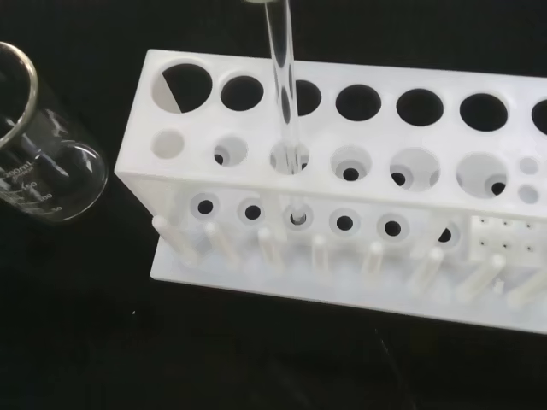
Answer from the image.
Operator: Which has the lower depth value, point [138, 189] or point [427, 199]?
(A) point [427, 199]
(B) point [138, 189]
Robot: (A) point [427, 199]
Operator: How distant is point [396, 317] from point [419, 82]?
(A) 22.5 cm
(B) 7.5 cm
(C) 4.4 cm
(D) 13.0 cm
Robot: (D) 13.0 cm
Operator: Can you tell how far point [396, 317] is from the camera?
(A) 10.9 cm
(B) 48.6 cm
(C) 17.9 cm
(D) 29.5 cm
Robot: (D) 29.5 cm
